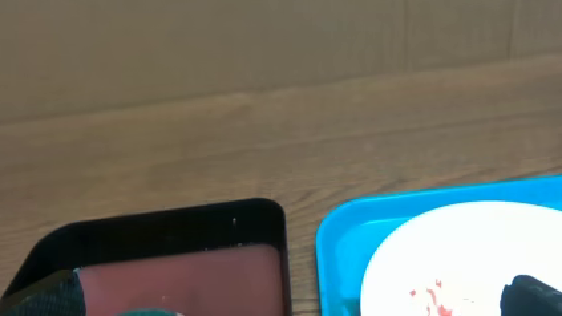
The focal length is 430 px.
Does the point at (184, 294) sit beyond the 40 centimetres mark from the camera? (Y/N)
N.
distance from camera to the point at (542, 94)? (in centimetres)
49.7
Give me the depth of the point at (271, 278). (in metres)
0.318
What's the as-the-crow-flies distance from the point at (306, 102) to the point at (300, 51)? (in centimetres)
8.5
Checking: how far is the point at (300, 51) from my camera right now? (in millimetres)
603
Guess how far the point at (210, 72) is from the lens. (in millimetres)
621
